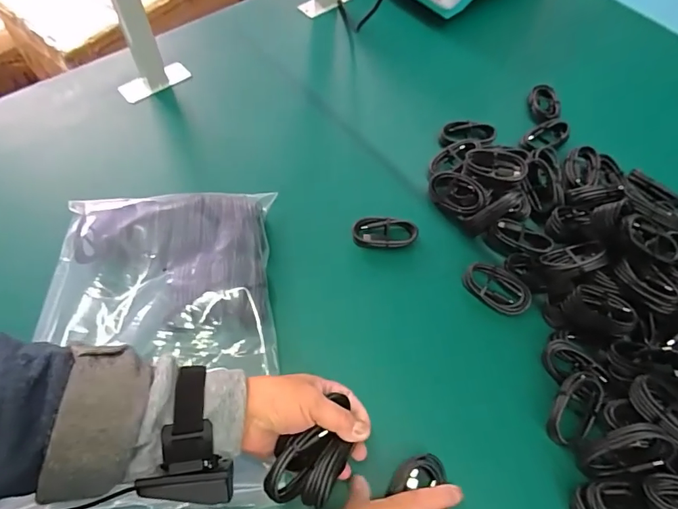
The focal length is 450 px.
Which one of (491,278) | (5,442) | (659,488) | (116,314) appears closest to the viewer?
(5,442)

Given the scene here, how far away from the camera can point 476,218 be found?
0.546 m

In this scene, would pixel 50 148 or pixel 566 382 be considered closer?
pixel 566 382

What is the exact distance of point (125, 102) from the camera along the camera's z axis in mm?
674

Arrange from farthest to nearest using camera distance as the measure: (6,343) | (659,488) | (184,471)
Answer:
(659,488)
(184,471)
(6,343)

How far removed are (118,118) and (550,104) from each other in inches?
25.35

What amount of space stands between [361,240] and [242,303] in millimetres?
161

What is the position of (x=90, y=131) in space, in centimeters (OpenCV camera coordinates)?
(-37.2, -18.4, 67.9)

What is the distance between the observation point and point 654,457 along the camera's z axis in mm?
399

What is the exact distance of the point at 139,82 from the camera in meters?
0.675

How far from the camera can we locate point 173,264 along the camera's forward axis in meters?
0.481

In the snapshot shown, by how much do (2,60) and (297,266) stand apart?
1494 mm

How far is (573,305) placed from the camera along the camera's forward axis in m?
0.496

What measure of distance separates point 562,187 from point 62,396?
56.4cm

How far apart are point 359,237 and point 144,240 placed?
0.793 ft

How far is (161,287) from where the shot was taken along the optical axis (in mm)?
470

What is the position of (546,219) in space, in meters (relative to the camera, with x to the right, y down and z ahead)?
(0.258, -0.043, 0.561)

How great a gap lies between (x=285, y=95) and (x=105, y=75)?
0.895ft

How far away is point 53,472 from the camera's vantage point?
0.287 metres

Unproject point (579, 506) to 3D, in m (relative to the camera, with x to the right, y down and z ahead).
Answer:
(0.216, 0.226, 0.407)

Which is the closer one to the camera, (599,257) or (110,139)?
(599,257)

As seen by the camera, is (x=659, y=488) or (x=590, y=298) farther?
(x=590, y=298)

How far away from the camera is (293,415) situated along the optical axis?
1.134 ft
